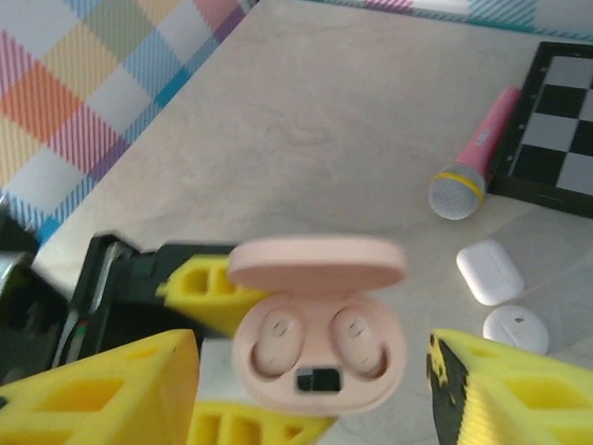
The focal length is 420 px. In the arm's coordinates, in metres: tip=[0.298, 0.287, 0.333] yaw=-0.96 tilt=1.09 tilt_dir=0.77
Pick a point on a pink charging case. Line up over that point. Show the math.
Pink charging case: pixel (317, 277)
Spot straight below the gripper: (360, 390)
Error right in the image ≈ -0.007 m
Error up in the image ≈ 0.030 m
Image right, in the arm's axes = (cos(yaw), sin(yaw)) = (cos(-0.96), sin(-0.96)) = (0.574, -0.819)
Image up, in the arm's axes = (-sin(yaw), cos(yaw)) = (0.819, 0.574)
Move = error right × image right + error up × image up = -0.007 × (0.574, -0.819) + 0.030 × (0.819, 0.574) = (0.021, 0.023) m
Target = tip + move = (0.298, 0.287) + (0.021, 0.023) = (0.319, 0.310) m
Length of the move = √(0.021² + 0.023²) = 0.031 m
Already lined up (within 0.02 m)? 0.031 ≥ 0.02, so no
